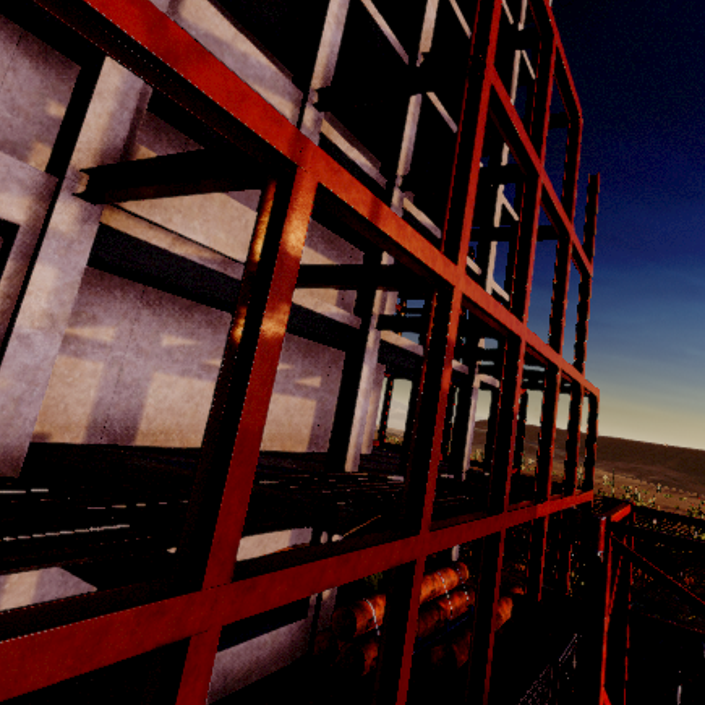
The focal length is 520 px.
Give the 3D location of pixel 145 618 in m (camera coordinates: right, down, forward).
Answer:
(-1.44, 1.83, 4.01)

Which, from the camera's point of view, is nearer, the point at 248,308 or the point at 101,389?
the point at 248,308

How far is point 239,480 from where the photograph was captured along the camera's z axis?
15.1 ft

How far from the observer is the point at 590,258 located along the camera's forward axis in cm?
1857

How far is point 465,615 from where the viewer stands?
16694 mm

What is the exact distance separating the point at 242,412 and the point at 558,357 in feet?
39.6

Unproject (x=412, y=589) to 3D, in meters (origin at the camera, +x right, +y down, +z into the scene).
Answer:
(0.86, 3.22, 7.65)

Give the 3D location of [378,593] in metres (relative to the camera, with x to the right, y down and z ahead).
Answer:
(0.67, 5.67, 13.24)

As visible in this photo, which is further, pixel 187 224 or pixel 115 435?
pixel 115 435

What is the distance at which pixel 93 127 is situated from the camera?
7010 mm

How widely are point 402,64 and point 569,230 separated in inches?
277

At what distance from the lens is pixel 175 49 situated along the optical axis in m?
3.57

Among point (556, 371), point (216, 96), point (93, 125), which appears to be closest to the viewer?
point (216, 96)

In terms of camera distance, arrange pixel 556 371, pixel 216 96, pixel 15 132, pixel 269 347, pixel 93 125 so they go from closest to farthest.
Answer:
pixel 216 96 → pixel 269 347 → pixel 93 125 → pixel 15 132 → pixel 556 371

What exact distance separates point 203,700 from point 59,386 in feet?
28.4

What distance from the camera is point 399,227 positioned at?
21.2ft

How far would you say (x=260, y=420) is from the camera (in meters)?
4.74

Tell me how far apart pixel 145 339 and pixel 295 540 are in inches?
365

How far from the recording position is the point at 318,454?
724 inches

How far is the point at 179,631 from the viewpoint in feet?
14.0

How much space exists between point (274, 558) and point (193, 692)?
138 cm

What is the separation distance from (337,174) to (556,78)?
12.3 m

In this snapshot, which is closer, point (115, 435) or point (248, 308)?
point (248, 308)
